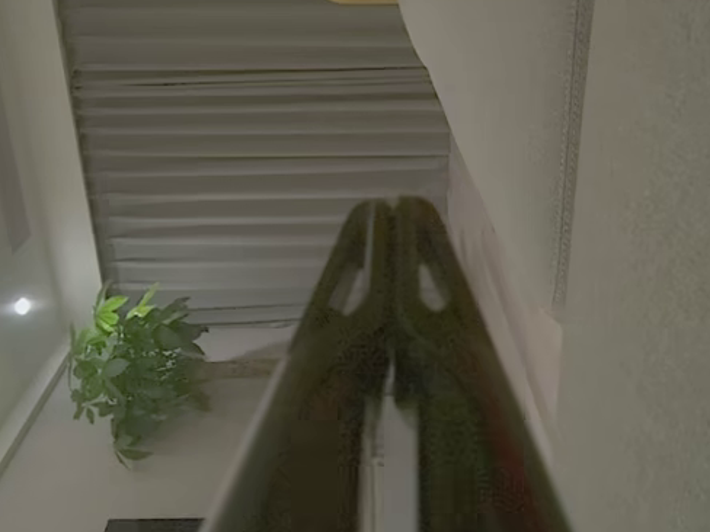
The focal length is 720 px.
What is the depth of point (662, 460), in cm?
27.5
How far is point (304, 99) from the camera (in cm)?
391.0
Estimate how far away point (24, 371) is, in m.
3.93
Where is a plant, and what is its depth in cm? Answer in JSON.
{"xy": [134, 362], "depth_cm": 346.9}
